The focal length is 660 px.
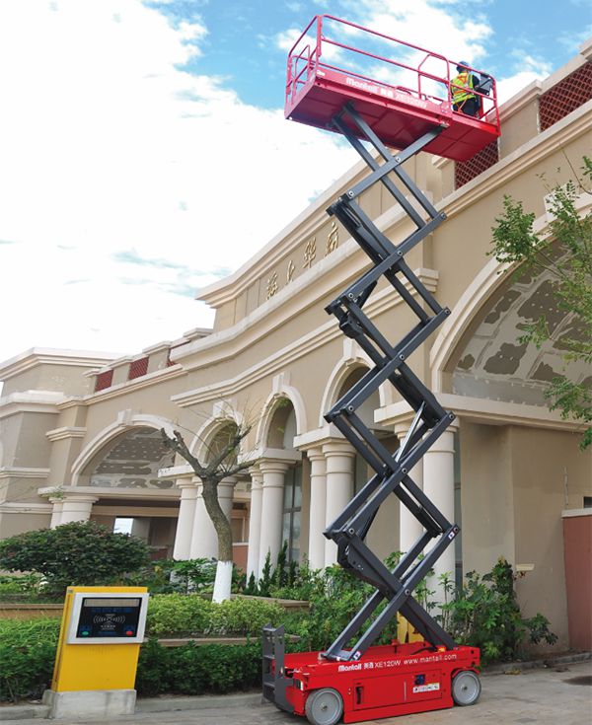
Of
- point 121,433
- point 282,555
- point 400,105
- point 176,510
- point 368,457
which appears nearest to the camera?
point 368,457

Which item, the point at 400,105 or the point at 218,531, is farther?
the point at 218,531

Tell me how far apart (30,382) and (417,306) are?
1056 inches

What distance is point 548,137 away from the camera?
9.62 metres

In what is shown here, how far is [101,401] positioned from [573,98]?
72.8 ft

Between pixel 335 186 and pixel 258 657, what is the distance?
34.8ft

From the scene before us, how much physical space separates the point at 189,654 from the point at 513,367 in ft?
23.8

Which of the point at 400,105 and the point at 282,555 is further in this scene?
the point at 282,555

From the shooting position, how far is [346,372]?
13688mm

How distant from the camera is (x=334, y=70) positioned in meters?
9.39

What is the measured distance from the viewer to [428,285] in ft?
38.3

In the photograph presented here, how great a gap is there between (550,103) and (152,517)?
93.7 ft

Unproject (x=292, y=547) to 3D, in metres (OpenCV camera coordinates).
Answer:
(-0.10, 5.37, 18.98)

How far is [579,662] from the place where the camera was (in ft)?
35.0

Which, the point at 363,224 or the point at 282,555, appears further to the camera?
the point at 282,555

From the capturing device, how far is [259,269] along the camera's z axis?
63.1 ft

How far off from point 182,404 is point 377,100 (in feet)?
45.9

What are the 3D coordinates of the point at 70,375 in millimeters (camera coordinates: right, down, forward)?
(-10709, 609, 31125)

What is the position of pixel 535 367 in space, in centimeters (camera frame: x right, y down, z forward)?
(430, 9, 1177)

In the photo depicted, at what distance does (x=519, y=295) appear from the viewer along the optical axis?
418 inches

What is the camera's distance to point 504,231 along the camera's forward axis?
8.02m

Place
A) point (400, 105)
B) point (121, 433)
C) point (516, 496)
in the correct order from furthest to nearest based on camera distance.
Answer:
point (121, 433)
point (516, 496)
point (400, 105)

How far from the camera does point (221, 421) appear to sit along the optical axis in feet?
63.3
